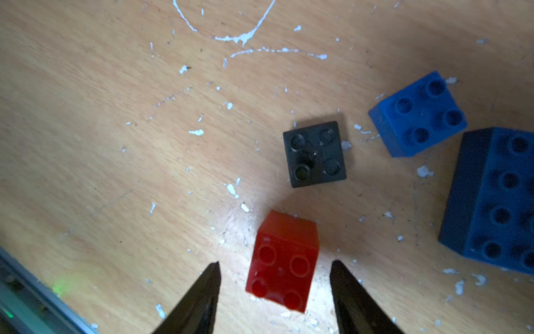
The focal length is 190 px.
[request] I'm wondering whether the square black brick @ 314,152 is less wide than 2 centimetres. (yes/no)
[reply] No
